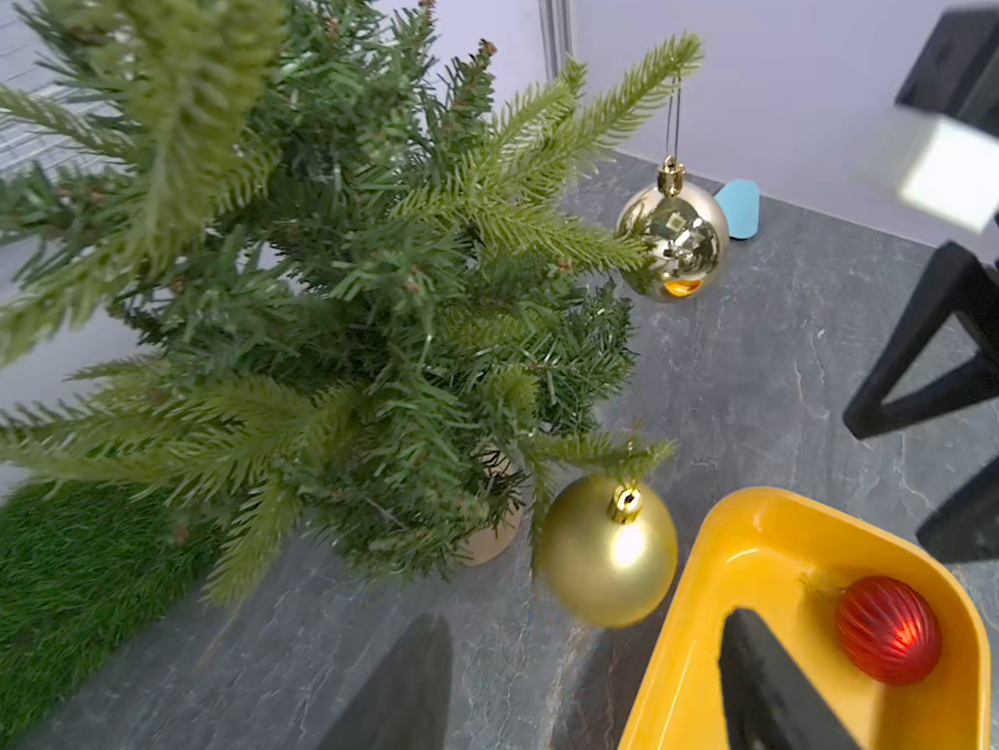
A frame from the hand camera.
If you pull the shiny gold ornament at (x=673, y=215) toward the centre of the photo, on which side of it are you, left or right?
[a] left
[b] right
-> [a] left
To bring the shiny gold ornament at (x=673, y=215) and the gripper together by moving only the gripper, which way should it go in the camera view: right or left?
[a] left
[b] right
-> [b] right
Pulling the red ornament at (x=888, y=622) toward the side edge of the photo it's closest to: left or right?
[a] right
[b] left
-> [a] right
